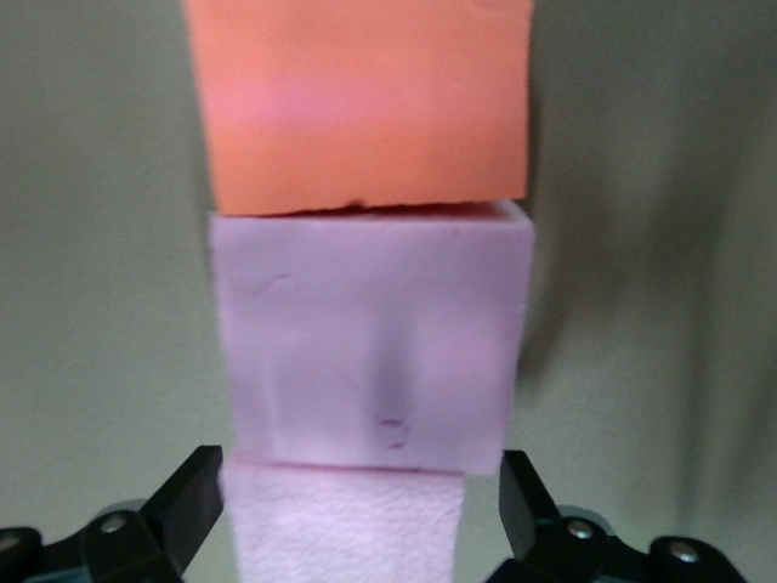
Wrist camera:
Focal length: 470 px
Prompt: Should the gripper move down or up in the image if it needs to close in on the mauve block at x=370, y=341?
Response: up

Prompt: In the image, to move the mauve block at x=370, y=341 to the pale pink block at x=346, y=535, is the direction down or up?
Response: down

